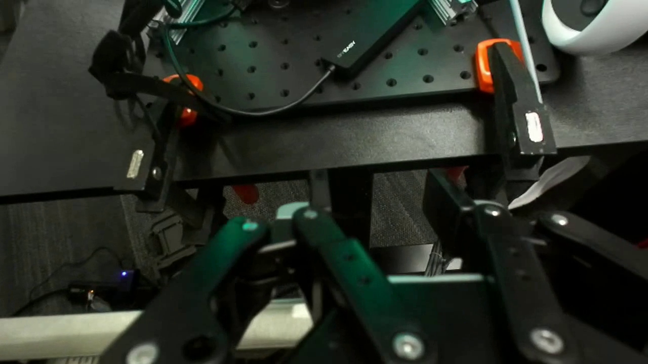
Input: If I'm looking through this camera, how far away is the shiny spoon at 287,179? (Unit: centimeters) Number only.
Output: Shiny spoon not visible.
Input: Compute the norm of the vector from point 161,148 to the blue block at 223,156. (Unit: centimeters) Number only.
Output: Not in view.
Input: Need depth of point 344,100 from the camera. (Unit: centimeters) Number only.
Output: 26.4
